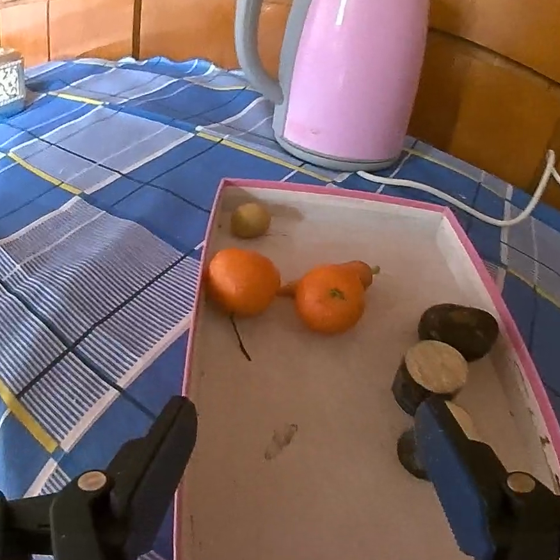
the orange at (x=242, y=276) how wide
A. 7.7 cm B. 3.9 cm C. 5.4 cm D. 10.9 cm
B. 3.9 cm

I'm trying to tell which is farther from the camera, the orange at (x=242, y=276) or the small round beige fruit at (x=249, y=222).
A. the small round beige fruit B. the orange
A. the small round beige fruit

What's the camera's distance to the blue checked bedspread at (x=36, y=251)?
A. 39.1 cm B. 23.4 cm
B. 23.4 cm

